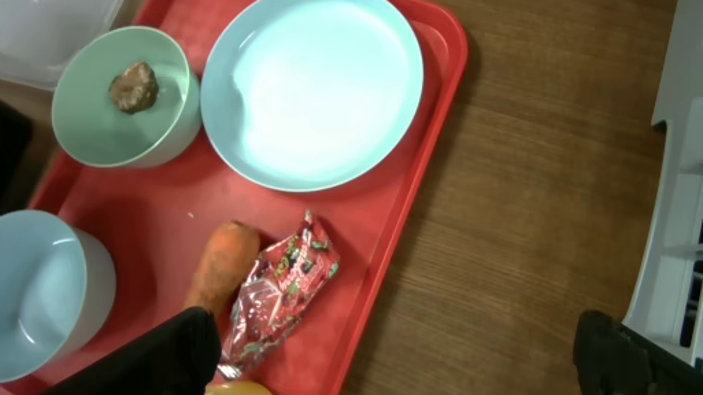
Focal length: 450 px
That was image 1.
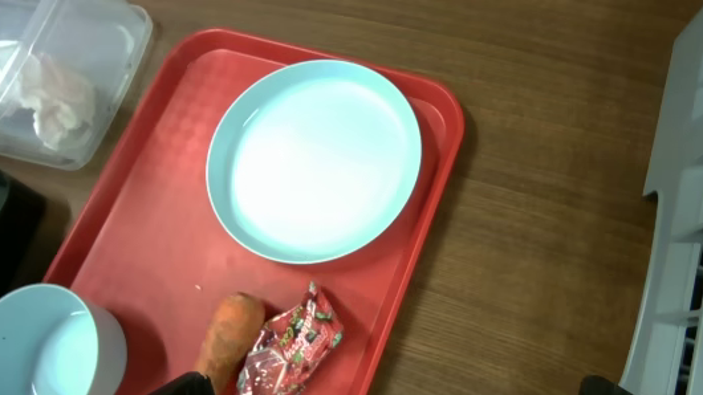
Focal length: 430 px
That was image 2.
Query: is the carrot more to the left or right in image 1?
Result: Left
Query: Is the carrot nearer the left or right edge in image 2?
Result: Left
